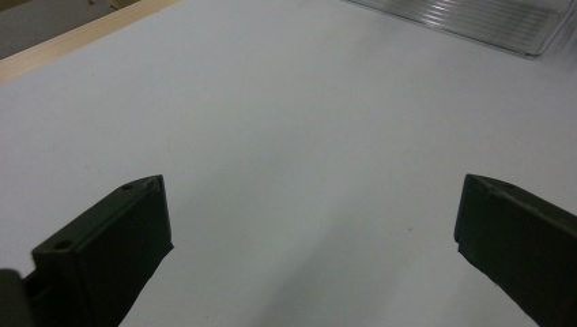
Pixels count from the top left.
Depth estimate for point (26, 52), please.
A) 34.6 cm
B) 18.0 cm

A

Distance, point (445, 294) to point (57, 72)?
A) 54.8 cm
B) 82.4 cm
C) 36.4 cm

C

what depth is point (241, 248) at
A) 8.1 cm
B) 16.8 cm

B

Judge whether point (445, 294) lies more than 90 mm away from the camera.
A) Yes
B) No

A

